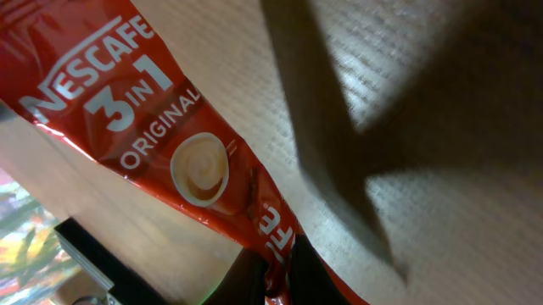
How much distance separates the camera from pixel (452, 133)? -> The depth is 0.07 m.
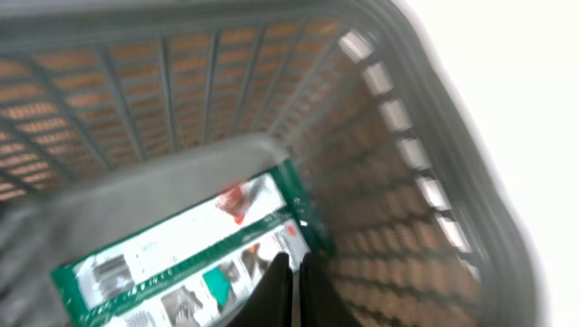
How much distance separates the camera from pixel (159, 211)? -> The depth is 0.35 m.
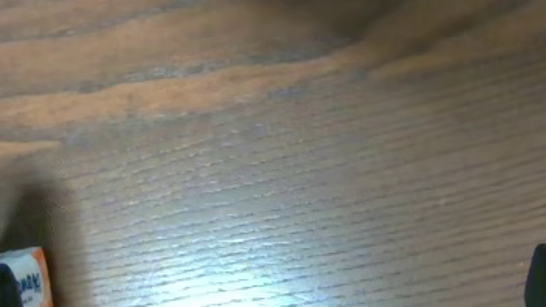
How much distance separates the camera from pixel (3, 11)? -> The depth is 0.22 m.
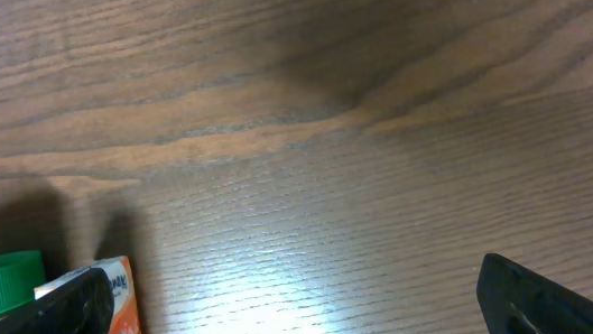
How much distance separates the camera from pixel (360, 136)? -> The depth is 0.21 m.
